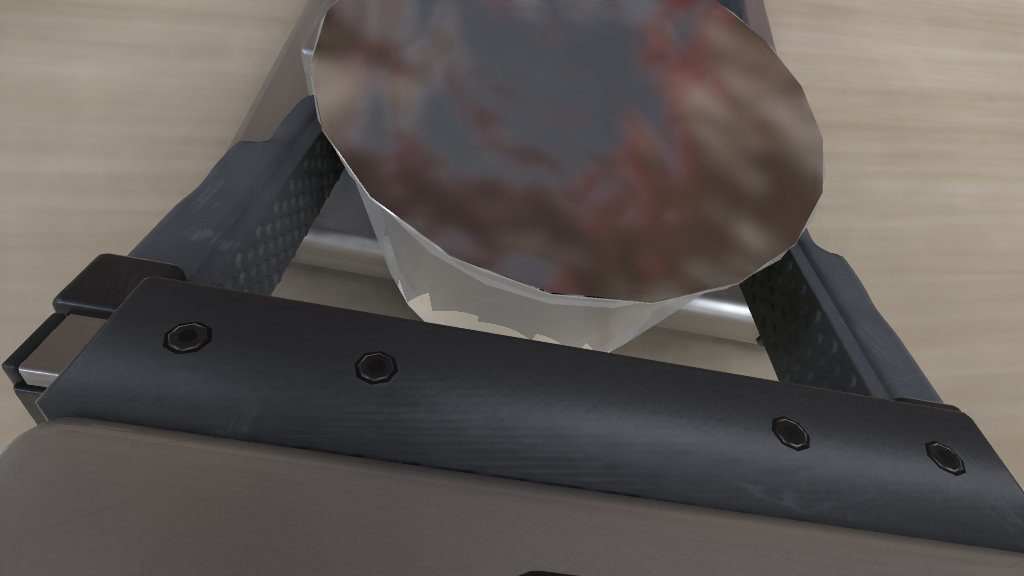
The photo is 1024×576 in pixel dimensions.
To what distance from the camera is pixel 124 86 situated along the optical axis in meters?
0.198

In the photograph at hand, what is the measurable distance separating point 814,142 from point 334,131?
103 mm

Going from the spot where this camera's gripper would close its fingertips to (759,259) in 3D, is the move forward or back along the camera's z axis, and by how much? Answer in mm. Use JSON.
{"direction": "back", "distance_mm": 50}

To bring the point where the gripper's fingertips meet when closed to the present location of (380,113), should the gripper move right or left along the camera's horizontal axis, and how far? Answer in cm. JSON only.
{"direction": "left", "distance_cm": 3.5}

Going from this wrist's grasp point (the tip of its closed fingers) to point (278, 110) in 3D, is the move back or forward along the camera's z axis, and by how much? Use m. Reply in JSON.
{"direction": "forward", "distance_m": 0.029}

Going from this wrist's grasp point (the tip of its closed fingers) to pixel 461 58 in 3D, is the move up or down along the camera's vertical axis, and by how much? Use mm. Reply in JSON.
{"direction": "up", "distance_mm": 17}

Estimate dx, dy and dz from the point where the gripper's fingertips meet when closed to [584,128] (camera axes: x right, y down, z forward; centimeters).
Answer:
(0.5, -0.1, -3.9)

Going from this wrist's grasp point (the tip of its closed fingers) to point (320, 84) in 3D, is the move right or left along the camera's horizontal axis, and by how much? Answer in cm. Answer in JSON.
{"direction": "left", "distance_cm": 4.7}

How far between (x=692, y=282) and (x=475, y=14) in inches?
3.13

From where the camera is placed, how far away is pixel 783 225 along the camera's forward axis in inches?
4.14

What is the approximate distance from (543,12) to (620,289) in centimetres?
7.7

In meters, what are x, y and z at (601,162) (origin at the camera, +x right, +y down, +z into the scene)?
(0.018, -0.025, 0.105)

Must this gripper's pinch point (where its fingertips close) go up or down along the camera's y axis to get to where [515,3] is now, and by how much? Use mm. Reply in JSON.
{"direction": "up", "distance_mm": 37}

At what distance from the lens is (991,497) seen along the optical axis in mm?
64

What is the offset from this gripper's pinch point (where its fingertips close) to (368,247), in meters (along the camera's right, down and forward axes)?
(-0.052, 0.020, 0.010)

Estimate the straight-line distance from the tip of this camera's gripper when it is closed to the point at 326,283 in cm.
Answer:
7.9

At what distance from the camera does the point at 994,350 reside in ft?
0.668

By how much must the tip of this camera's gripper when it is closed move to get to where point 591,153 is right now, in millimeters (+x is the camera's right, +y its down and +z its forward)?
(6, 5, -43)

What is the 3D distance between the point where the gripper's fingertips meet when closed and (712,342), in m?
0.086

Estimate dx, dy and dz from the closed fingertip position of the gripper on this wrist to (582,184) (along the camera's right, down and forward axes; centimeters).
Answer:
(0.4, 1.2, -4.7)
